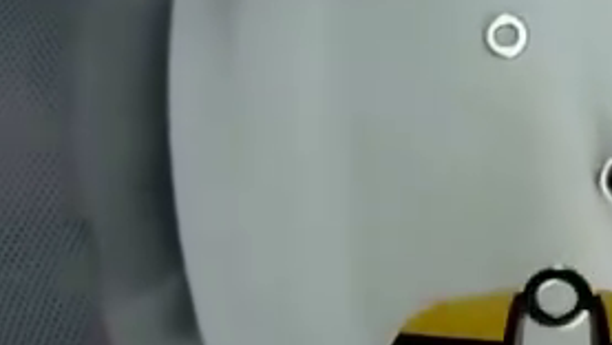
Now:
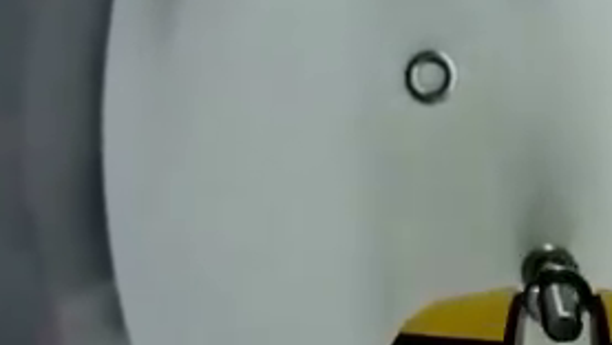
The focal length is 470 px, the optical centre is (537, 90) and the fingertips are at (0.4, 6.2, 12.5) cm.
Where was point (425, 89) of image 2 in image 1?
[502, 50]
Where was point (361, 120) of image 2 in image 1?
[425, 102]
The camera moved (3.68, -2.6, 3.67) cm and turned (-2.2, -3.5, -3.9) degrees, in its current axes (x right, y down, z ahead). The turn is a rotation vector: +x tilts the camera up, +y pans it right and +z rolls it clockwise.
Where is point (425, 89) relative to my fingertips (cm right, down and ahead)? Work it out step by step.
Match in image 1: (502, 50)
Lens distortion: small
Without the rotation = (502, 50) rotated by (2.2, 3.5, 3.9) degrees = (534, 31)
Disparity in x = 534 - 425 = 109 px
Pixels from centre = 534 - 537 = -3 px
Depth = (focal length * move right - pixels from centre * move ahead) / disparity = (470 * 3.68 - (-3) * 3.67) / 109 = (1729.6 - (-11.01)) / 109 = 1740.61 / 109 = 16.0 cm
Right of the camera = (x - centre x) * depth / focal length = (425 - 537) * 16.0 / 470 = -3.8 cm
Down from the camera = (y - centre y) * depth / focal length = (89 - 90) * 16.0 / 470 = 0.0 cm
Offset = (right, down, depth) - fingertips = (-3.8, 0.0, 16.0) - (0.4, 6.2, 12.5) = (-4.2, -6.2, 3.5) cm
Would closing now pinch that exact spot? no
